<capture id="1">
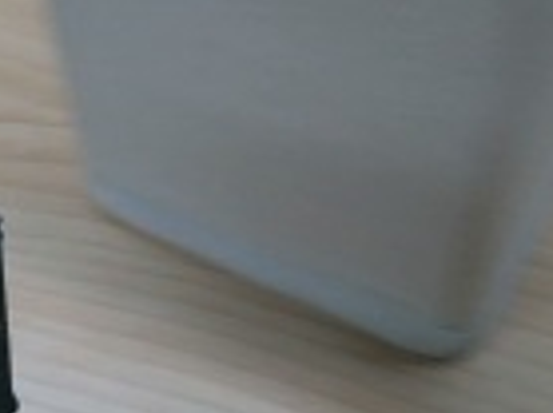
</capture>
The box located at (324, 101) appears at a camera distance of 14.8 cm.
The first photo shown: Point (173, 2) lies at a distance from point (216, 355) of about 7.6 cm.
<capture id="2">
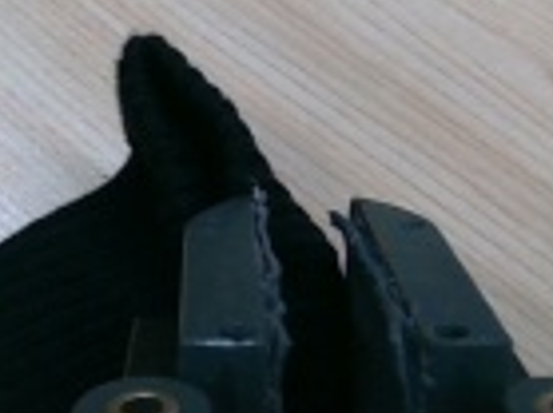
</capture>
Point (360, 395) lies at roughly 9.4 cm from the camera.
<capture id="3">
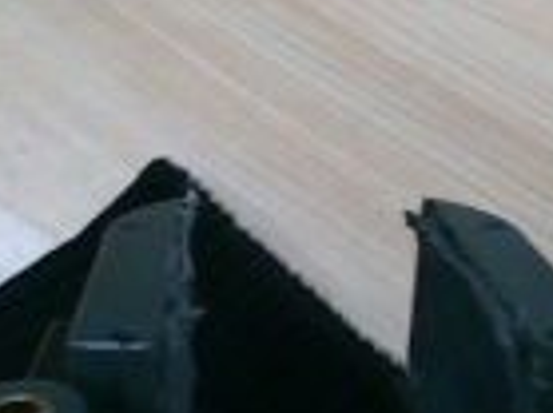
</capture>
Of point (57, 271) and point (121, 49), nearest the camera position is point (57, 271).
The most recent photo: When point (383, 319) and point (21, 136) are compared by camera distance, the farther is point (21, 136).
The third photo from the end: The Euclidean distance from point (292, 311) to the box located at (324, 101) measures 6.0 cm.
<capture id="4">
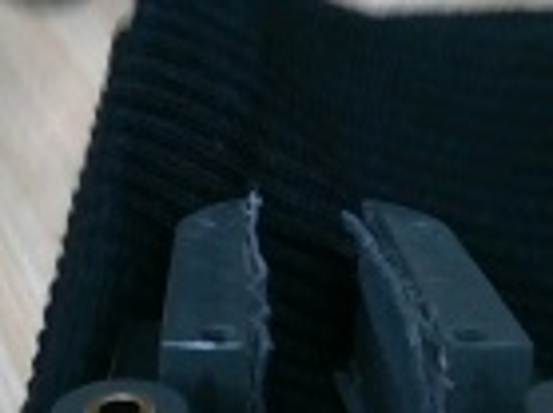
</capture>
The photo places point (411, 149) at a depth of 11.8 cm.
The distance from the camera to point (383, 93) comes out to 12.7 cm.
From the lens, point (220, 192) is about 10.6 cm away.
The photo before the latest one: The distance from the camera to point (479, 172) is 16.9 cm.
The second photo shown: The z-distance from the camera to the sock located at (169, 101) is 13.5 cm.
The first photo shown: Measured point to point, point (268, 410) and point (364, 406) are 1.9 cm apart.
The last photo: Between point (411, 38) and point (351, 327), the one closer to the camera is point (351, 327).
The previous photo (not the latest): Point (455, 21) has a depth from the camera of 19.3 cm.
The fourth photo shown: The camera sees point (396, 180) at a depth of 11.4 cm.
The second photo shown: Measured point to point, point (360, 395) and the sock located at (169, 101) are 6.1 cm apart.
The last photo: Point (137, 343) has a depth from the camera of 8.2 cm.
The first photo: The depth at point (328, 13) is 13.5 cm.
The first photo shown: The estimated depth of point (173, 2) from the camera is 14.9 cm.
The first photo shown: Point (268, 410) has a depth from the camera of 17.5 cm.
